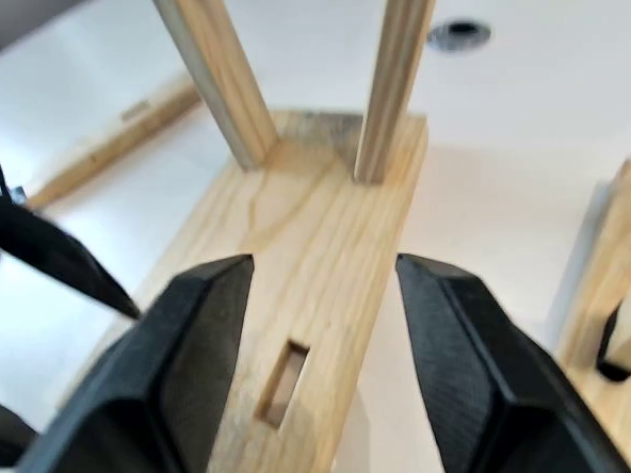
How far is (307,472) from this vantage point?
0.395 feet

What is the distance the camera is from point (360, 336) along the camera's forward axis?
0.147 m

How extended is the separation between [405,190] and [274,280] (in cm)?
9.2

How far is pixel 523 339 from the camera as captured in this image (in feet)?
0.196

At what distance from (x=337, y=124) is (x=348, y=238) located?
105 mm

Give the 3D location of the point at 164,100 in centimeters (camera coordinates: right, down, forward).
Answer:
(-14.9, -13.4, 32.7)

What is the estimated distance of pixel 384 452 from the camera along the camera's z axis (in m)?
0.136

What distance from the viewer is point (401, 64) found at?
15.3 cm

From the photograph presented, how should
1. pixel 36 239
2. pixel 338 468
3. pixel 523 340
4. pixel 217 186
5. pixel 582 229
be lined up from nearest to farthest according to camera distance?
1. pixel 523 340
2. pixel 36 239
3. pixel 338 468
4. pixel 582 229
5. pixel 217 186

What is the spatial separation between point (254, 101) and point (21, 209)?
152mm

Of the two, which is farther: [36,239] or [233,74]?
[233,74]

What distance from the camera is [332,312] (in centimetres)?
15.5

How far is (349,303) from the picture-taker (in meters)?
0.156

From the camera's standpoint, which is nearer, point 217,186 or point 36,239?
point 36,239

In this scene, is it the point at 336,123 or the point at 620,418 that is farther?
the point at 336,123

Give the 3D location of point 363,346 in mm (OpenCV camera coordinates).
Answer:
(22, 51, 147)

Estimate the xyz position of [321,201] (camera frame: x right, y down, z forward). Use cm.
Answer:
(0.4, -2.1, 20.0)

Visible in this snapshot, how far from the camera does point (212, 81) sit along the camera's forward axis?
19.9 centimetres

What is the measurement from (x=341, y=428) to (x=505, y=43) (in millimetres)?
352

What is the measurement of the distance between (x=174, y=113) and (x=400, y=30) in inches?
10.47

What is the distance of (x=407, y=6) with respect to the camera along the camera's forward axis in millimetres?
136

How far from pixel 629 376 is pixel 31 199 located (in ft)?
1.368

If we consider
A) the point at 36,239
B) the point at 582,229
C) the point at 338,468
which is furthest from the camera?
the point at 582,229
